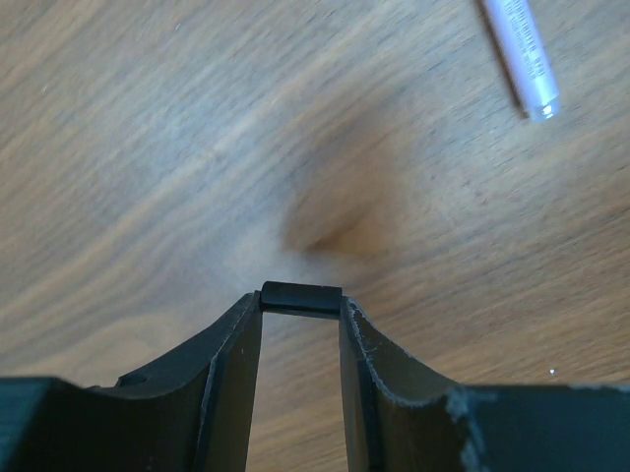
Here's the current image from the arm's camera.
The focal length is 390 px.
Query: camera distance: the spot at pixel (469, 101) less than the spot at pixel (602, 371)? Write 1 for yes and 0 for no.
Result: 1
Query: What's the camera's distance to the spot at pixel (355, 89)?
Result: ~143 mm
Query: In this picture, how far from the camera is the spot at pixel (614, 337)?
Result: ~168 mm
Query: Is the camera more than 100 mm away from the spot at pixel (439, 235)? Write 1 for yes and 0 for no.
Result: 1
